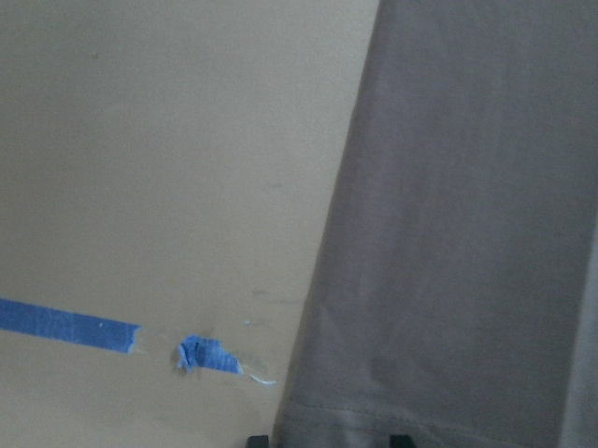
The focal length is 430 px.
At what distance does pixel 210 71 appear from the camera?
16.1 cm

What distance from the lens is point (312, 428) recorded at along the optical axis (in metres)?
0.158

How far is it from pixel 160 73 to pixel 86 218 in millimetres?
59

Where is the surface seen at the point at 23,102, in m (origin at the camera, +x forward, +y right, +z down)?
(0.153, -0.097, -0.044)

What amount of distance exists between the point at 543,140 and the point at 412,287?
81mm

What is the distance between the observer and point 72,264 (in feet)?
0.497

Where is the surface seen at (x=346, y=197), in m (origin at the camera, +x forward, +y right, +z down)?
(0.164, 0.018, -0.011)

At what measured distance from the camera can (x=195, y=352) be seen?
154 mm

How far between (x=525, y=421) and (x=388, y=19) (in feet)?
0.544

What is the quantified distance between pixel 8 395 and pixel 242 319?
8.2cm

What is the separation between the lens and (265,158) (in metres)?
0.161

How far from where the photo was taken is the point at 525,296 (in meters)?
0.171

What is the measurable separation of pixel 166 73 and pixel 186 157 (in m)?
0.032

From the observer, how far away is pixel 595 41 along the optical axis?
0.182 metres

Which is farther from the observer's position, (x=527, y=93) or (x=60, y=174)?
(x=527, y=93)

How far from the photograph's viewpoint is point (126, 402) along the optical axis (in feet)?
0.494

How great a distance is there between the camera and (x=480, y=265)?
169 millimetres

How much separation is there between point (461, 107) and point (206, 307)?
0.410 feet

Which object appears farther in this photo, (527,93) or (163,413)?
(527,93)

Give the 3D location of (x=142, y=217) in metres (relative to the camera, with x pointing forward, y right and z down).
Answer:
(0.155, -0.056, -0.003)
